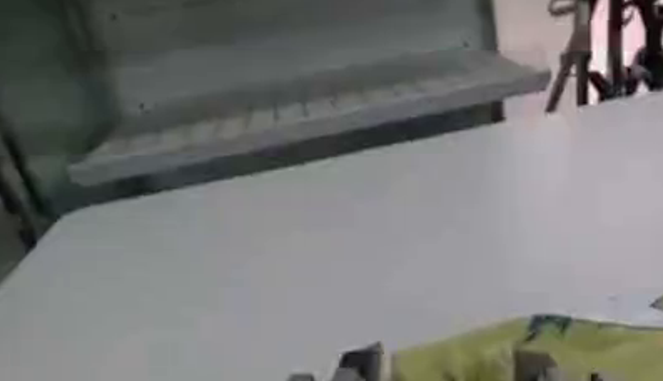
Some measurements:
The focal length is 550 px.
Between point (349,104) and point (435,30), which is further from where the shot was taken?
Point (435,30).
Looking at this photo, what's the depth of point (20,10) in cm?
Roughly 104.2 centimetres.
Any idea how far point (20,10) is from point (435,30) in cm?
Roughly 84.5 centimetres.
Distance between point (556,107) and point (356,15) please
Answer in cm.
Roughly 58.4 centimetres.
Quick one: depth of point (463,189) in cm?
Roughly 46.9 centimetres.
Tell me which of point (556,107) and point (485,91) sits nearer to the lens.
Point (485,91).
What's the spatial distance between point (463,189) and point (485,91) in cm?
Roughly 64.6 centimetres.
